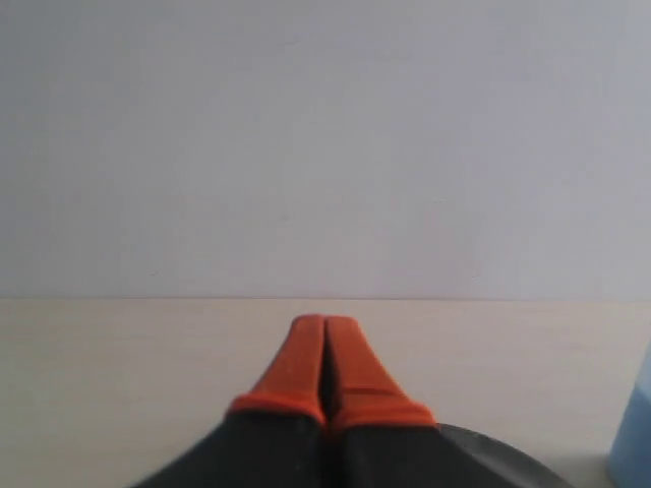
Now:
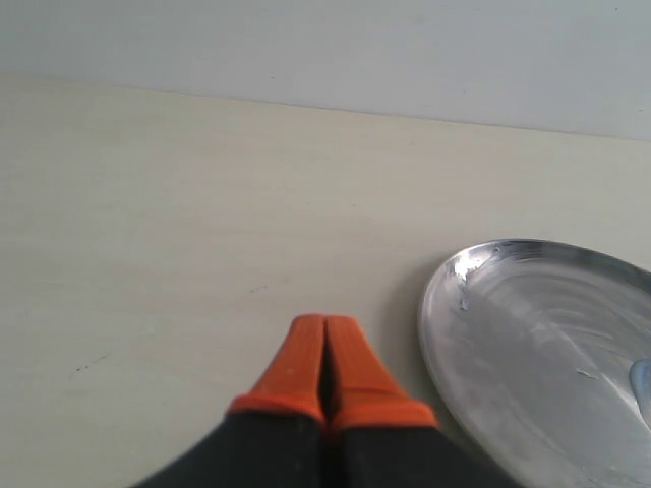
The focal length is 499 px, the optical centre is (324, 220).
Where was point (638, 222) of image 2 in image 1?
[495, 384]
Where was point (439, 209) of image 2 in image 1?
hidden
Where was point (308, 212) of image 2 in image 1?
[196, 421]
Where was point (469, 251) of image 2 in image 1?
hidden
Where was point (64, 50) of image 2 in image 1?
out of view
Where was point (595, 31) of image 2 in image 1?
[434, 217]
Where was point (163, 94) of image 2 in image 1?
[43, 302]
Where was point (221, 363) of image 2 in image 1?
out of view
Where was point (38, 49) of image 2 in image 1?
out of view
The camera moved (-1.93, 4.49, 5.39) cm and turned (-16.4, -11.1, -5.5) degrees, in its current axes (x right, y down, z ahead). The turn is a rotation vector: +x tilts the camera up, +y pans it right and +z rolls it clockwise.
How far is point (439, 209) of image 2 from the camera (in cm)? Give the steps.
Same point in image 1: hidden, so can't triangulate
Depth by eye ≈ 49.3 cm
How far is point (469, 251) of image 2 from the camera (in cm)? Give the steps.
Same point in image 1: hidden, so can't triangulate
Depth by eye ≈ 42.3 cm
